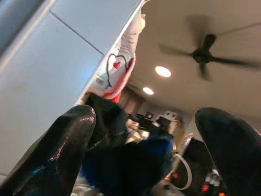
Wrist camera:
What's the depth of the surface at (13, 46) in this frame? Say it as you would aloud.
Two hundred fifty-six millimetres.
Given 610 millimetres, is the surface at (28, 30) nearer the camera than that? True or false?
True.
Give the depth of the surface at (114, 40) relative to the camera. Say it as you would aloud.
Three hundred fifty-two millimetres.
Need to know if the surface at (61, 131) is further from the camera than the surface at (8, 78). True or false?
False.
